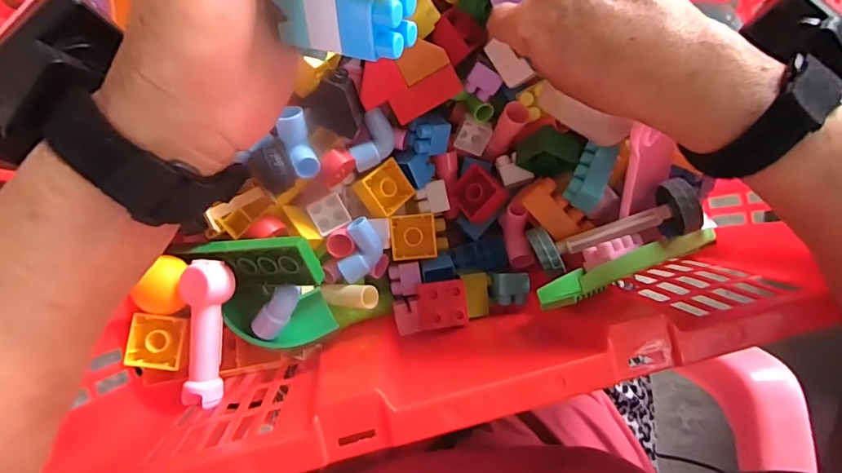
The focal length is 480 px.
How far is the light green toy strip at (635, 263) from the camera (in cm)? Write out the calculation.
Edges: (540, 304), (713, 228)
True span across the line of sight ≈ 12.2 cm
Span in the image = √((713 − 540)² + (304 − 228)²) = 189 px
Depth = focal length × true span / span in the image = 480 × 12.2 / 189 = 31.0 cm
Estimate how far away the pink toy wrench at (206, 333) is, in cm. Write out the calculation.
Edges: (206, 259), (206, 409)
True span across the line of sight ≈ 9.1 cm
Span in the image = 409 − 259 = 150 px
Depth = focal length × true span / span in the image = 480 × 9.1 / 150 = 29.1 cm
